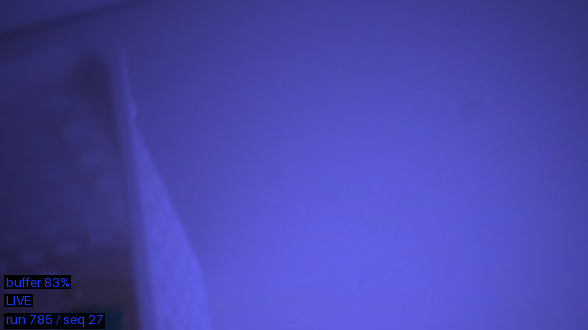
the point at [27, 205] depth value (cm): 39.0
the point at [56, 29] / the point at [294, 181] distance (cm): 17.5
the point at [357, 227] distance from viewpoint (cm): 44.9
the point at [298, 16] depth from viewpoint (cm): 52.6
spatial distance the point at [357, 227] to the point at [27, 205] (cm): 14.4
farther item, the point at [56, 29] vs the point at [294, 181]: point at [56, 29]
